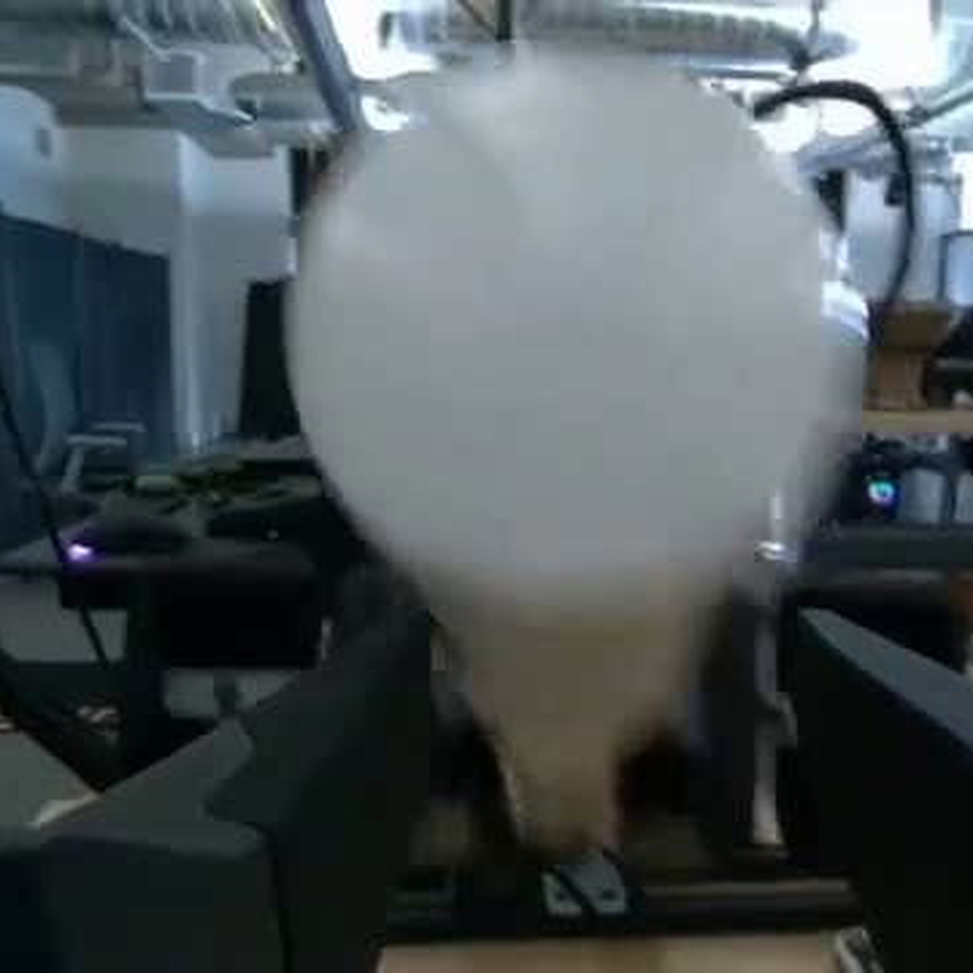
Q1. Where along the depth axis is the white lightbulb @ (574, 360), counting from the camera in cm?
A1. Roughly 8.0 centimetres.

